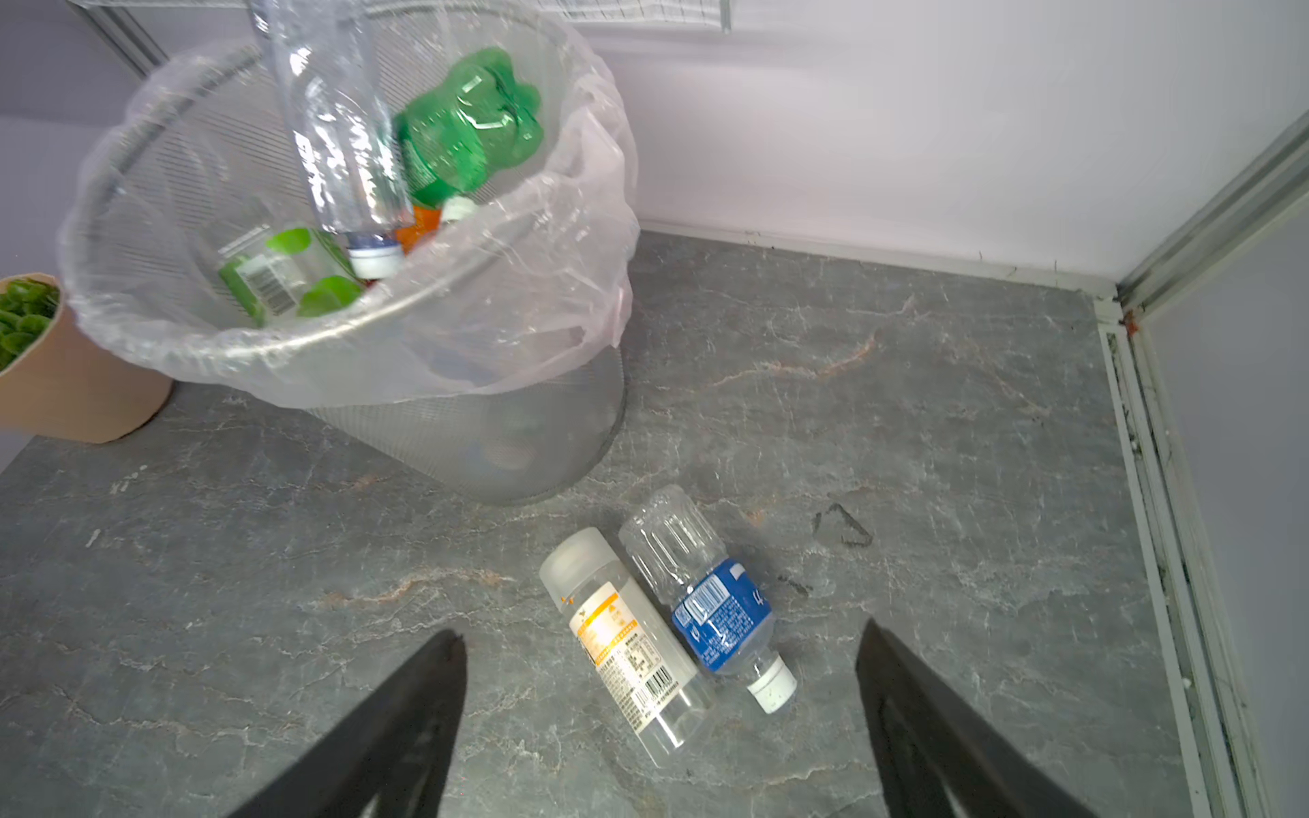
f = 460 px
length estimate for the green bottle at pixel (x=470, y=131) (cm): 9.9
the blue-labelled bottle at pixel (x=725, y=617) est. width (cm): 6.3
distance from the blue-labelled bottle at pixel (x=725, y=617) to the green bottle at pixel (x=470, y=131) (cm): 35.1
